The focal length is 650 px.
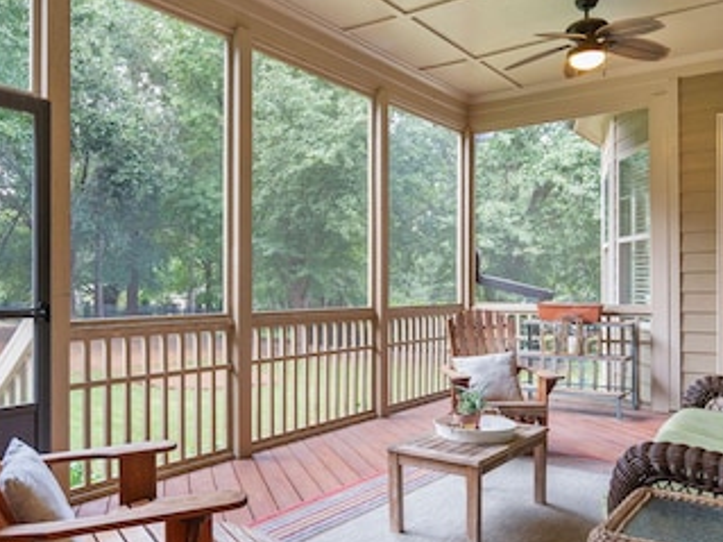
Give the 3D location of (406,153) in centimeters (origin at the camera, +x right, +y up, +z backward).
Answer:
(39, 103, -579)

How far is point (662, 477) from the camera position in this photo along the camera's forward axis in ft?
6.75

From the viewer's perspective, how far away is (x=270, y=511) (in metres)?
3.11

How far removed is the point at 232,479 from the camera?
363 cm

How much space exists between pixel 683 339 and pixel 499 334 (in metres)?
1.67

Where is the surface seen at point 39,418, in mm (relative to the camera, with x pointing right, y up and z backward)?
(-1546, -709, -2982)

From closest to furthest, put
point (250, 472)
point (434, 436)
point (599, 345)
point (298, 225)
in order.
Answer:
point (434, 436)
point (250, 472)
point (298, 225)
point (599, 345)

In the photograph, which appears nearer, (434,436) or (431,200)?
(434,436)

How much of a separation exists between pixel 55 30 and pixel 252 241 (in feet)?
5.43

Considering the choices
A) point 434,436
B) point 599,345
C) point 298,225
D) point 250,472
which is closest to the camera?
point 434,436

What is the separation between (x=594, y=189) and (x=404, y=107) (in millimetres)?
2246

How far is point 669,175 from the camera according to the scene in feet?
18.4

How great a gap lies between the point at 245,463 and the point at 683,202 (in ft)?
13.6

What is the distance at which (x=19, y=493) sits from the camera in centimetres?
156

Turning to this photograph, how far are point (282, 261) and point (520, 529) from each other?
7.82 ft

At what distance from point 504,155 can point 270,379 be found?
11.9 feet

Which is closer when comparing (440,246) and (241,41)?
(241,41)

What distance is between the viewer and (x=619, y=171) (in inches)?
247

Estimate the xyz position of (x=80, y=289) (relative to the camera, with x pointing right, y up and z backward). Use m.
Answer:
(-1.45, -0.10, -3.24)

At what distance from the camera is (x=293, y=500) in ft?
10.8

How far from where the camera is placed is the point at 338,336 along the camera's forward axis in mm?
5024

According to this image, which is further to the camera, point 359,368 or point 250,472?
point 359,368

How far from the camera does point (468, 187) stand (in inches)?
259
